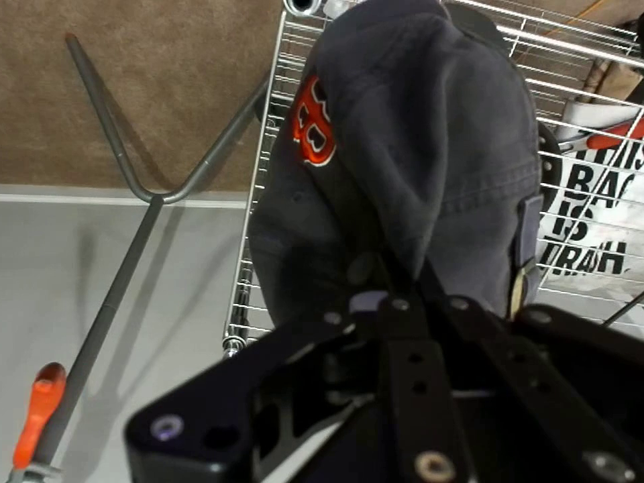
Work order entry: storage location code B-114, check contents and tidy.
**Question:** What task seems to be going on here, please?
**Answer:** The gripper seems to be picking up or putting down a dark cap at a wire rack.

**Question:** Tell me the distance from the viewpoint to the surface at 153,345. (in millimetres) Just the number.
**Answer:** 1003

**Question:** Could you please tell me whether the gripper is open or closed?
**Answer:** The gripper's jaws appear to be closed on the fabric in front of them.

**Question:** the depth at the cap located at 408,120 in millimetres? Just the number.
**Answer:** 180

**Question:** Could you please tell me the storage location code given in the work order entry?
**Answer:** The storage location code given is B-114.

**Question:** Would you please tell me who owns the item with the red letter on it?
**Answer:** I'm sorry, but the photo can't tell me who owns it.

